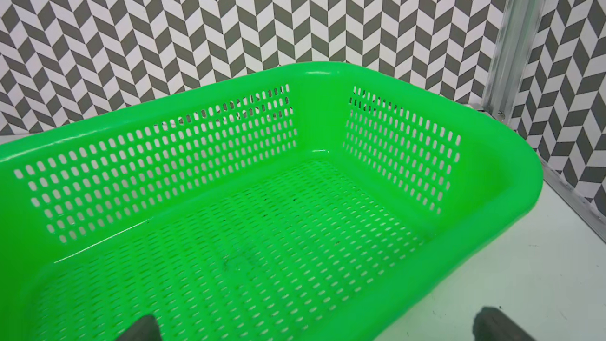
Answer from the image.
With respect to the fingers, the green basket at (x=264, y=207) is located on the left.
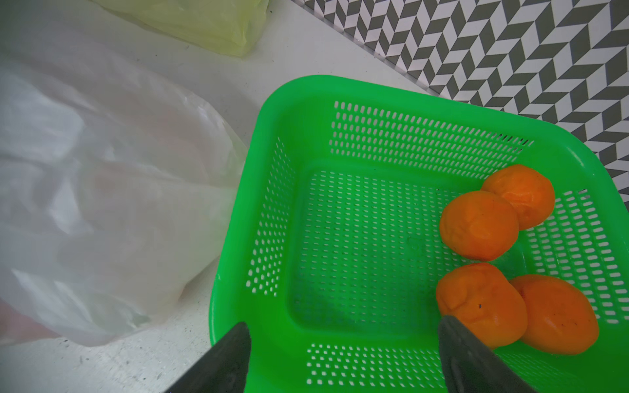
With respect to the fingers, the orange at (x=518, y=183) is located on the right.
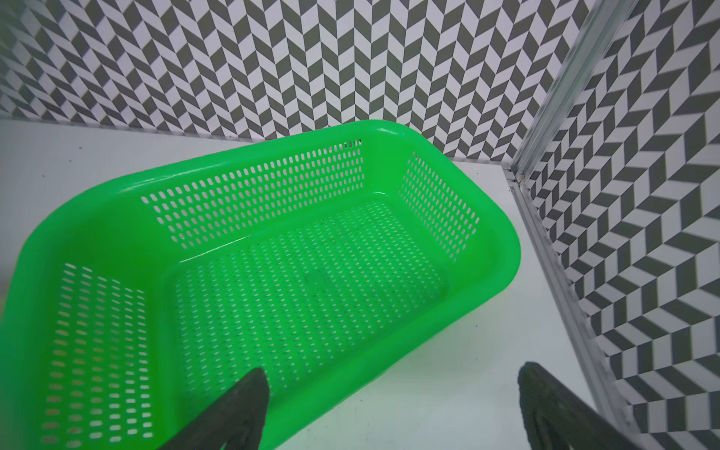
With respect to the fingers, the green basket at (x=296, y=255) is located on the left.
